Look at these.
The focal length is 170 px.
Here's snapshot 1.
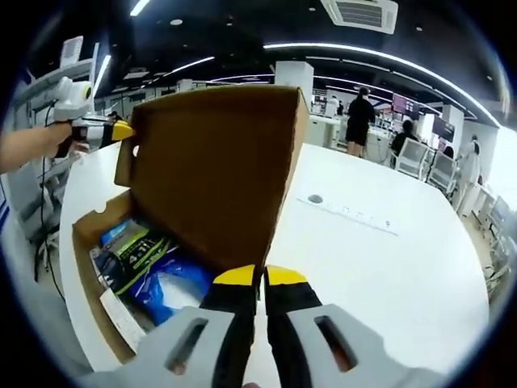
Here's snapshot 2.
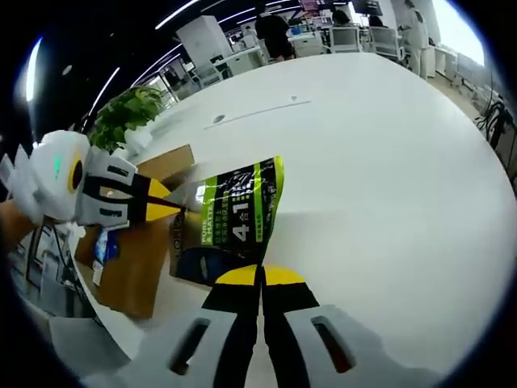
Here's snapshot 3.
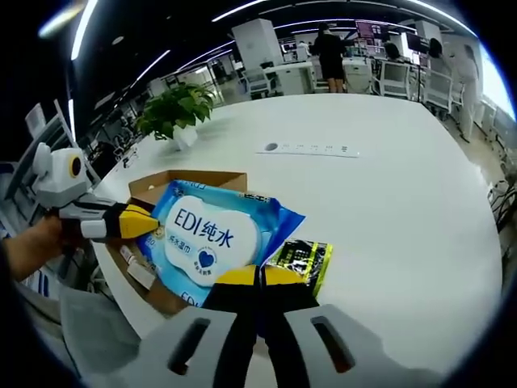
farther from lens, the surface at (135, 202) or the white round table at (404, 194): the surface at (135, 202)
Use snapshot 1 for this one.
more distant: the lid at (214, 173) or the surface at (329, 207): the surface at (329, 207)
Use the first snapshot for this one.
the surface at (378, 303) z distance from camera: 0.174 m
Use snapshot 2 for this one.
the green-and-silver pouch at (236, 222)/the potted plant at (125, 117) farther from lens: the potted plant
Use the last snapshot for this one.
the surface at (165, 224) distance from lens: 0.164 m
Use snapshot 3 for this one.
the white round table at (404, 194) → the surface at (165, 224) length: 0.404 m
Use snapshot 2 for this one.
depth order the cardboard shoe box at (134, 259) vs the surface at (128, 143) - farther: the surface at (128, 143)
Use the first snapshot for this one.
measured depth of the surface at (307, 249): 0.287 m
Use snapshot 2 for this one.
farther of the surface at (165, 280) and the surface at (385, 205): the surface at (165, 280)
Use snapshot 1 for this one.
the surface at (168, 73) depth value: 4.556 m
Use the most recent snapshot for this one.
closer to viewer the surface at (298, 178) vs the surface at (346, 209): the surface at (346, 209)
